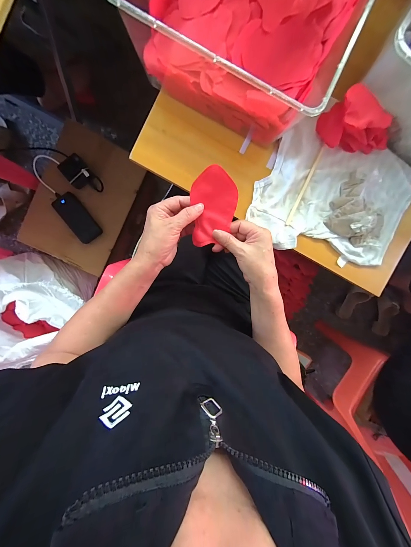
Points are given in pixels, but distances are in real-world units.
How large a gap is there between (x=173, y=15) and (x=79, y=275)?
2.461ft

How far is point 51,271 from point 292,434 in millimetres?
840

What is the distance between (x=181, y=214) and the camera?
31.1 cm

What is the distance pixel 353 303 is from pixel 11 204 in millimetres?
1486

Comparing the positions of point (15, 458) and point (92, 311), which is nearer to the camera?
point (15, 458)

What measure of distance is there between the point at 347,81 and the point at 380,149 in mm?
159

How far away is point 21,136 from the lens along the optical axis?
2.652ft

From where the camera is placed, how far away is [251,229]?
1.071 ft

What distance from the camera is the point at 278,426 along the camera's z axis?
0.671ft

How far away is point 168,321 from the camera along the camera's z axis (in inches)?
10.97

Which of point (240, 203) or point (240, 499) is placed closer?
point (240, 499)

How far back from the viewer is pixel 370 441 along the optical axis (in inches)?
29.58

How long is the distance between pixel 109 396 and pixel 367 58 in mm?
710

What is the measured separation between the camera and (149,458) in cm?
14.4

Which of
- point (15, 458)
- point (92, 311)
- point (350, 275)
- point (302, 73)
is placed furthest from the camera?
point (350, 275)

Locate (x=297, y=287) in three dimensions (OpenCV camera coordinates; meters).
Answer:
(0.377, 0.059, 0.865)

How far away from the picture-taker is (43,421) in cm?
15.9

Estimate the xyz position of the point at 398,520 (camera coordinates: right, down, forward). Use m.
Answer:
(0.162, 0.208, 0.178)

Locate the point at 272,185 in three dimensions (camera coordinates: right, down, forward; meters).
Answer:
(0.131, -0.172, 0.414)

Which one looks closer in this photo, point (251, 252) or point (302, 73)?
point (251, 252)

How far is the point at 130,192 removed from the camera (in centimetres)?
71.7

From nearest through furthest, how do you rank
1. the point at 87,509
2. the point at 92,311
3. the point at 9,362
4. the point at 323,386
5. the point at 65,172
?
the point at 87,509 < the point at 92,311 < the point at 9,362 < the point at 65,172 < the point at 323,386

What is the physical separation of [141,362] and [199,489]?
0.359ft
